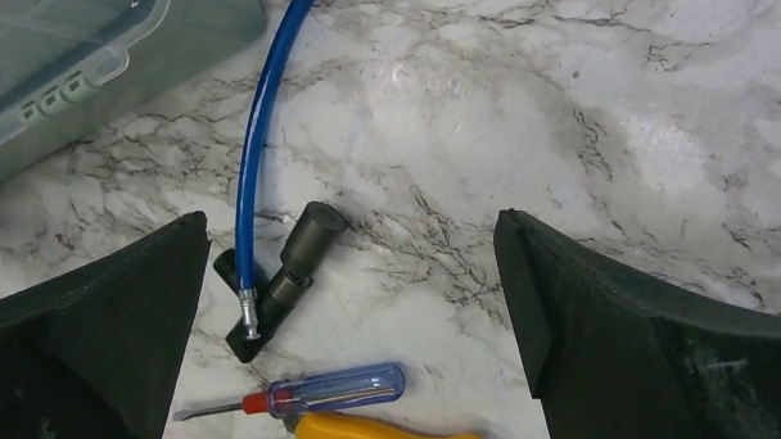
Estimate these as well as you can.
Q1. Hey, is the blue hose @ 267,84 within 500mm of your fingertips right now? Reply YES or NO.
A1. YES

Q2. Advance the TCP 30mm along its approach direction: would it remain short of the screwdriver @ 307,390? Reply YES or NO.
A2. NO

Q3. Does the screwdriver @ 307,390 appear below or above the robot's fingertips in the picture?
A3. below

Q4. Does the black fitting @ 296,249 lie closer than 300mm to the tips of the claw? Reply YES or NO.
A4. YES

